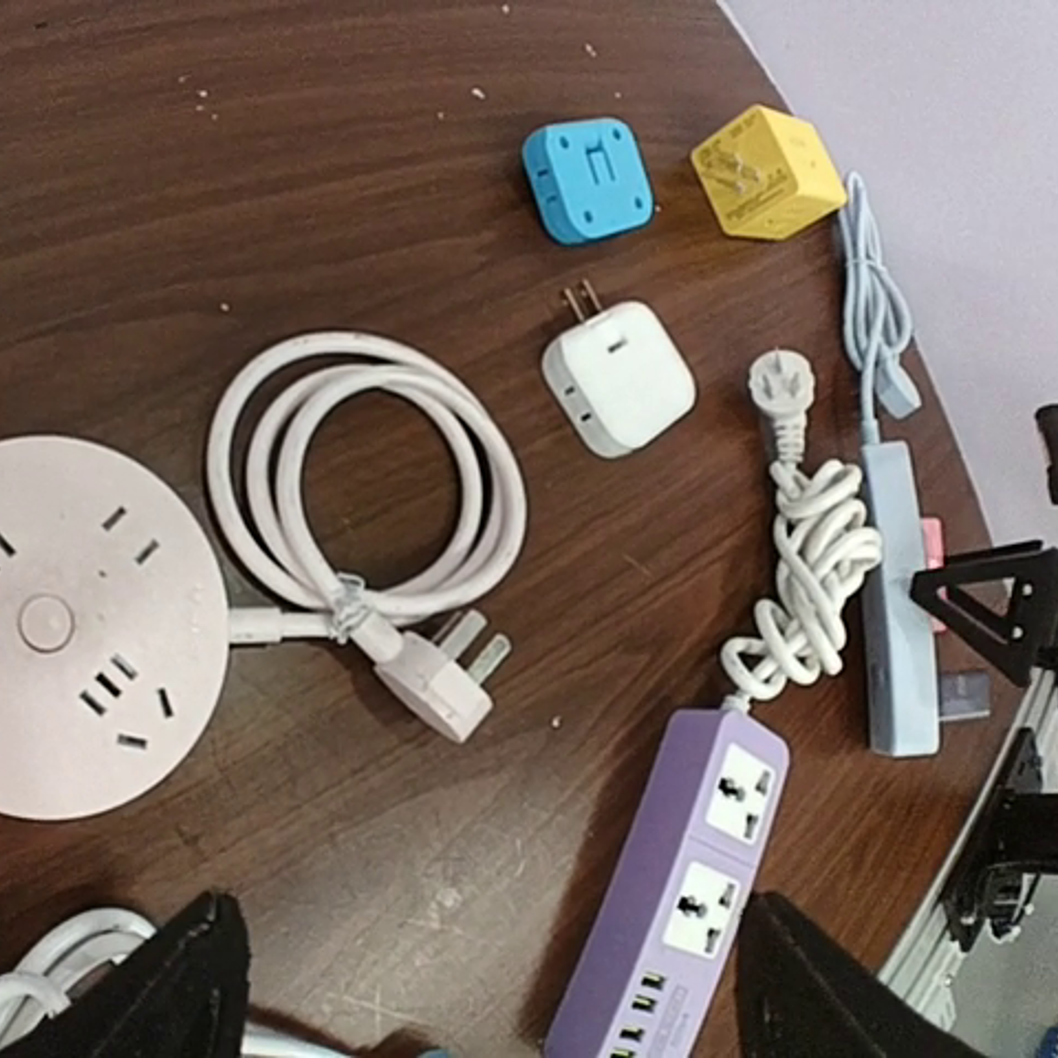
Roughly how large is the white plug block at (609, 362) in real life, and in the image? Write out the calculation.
Actual span ≈ 6.1 cm
Endpoints: (580, 314), (656, 436)
Span in pixels = √((656 − 580)² + (436 − 314)²) = 144 px
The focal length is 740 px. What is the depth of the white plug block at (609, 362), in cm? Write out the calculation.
Depth = focal length × actual span / span in pixels = 740 × 6.1 / 144 = 31.3 cm
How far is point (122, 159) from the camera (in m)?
0.224
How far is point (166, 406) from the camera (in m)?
0.221
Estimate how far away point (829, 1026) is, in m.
0.062
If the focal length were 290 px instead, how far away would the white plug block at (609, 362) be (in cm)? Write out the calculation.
Depth = focal length × actual span / span in pixels = 290 × 6.1 / 144 = 12.3 cm
